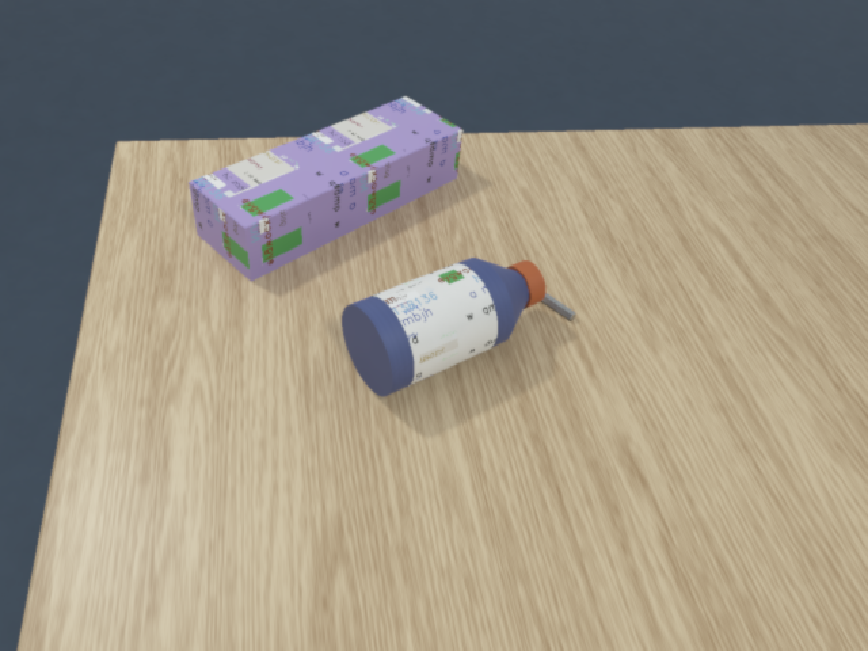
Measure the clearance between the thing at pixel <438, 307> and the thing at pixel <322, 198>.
9.2 cm.
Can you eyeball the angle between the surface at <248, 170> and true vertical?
90 deg.
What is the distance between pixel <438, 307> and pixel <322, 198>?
14.3 cm.
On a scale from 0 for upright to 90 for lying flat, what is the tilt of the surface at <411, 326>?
57 deg.
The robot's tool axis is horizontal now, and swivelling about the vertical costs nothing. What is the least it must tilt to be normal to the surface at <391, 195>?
0 deg.
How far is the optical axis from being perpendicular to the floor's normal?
44 deg.
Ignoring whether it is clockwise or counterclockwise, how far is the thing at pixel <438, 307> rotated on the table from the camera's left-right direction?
34 deg.
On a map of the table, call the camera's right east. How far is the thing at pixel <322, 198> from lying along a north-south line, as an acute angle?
40 deg.
